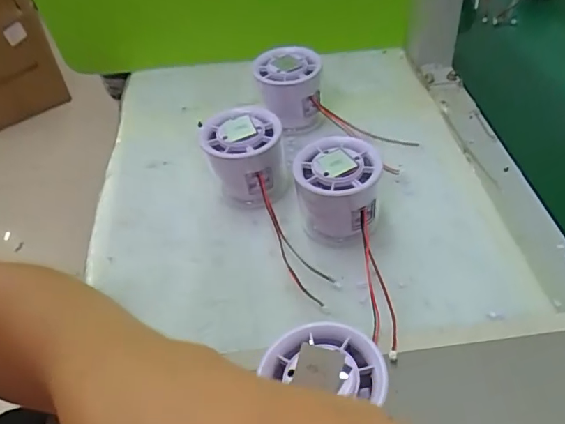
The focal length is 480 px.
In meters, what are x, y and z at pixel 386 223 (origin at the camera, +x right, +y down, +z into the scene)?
(0.077, 0.009, 0.346)

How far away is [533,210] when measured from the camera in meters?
0.343

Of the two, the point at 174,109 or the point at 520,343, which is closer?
the point at 520,343

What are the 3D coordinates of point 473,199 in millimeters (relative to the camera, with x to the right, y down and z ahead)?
(147, -10, 354)

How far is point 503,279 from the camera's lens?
291 millimetres

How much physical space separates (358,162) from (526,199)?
0.484ft

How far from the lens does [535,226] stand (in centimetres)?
33.1

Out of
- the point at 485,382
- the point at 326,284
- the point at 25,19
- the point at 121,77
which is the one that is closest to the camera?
the point at 485,382

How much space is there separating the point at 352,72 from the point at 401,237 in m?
0.225

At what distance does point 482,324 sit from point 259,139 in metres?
0.191

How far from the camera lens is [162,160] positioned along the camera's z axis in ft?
1.374

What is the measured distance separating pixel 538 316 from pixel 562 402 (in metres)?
0.054

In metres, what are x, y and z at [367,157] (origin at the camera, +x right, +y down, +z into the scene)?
(0.057, -0.036, 0.316)

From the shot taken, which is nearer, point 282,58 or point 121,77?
point 282,58

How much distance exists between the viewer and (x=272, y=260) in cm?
32.9

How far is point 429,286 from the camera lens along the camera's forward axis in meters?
0.297

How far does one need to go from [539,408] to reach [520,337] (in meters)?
0.042

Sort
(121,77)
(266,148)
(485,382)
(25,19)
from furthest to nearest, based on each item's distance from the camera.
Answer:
(25,19)
(121,77)
(266,148)
(485,382)

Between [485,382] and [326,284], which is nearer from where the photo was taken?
[485,382]

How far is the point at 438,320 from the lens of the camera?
10.90 inches

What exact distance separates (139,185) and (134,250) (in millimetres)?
70

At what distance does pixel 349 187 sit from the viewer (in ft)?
0.975

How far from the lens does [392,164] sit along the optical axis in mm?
379
